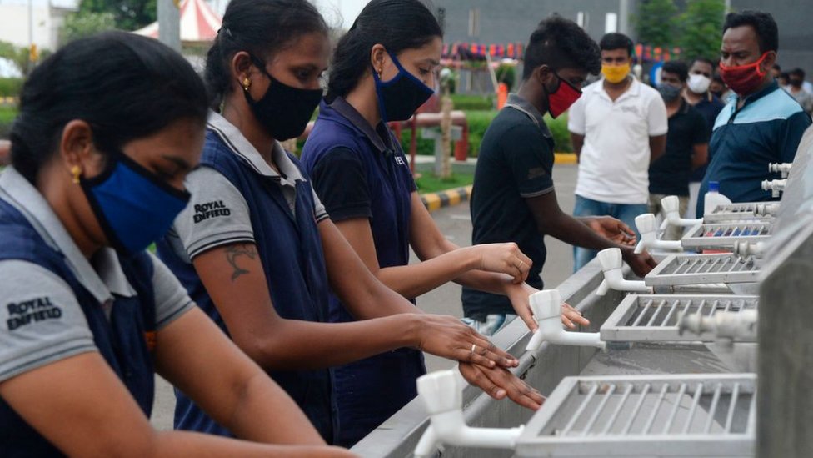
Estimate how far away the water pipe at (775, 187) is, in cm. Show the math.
Edges: (761, 185), (785, 185)
True span ≈ 9.0 cm
Span in pixels = 785 - 761 = 24 px
Focal length ≈ 1120 px
Distance from the camera = focal length × true span / span in pixels = 1120 × 9.0 / 24 = 420.0 cm
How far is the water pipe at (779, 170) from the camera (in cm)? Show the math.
Edges: (768, 166), (792, 166)
True span ≈ 8.9 cm
Span in pixels = 792 - 768 = 24 px
Distance from the camera = focal length × true span / span in pixels = 1120 × 8.9 / 24 = 415.3 cm
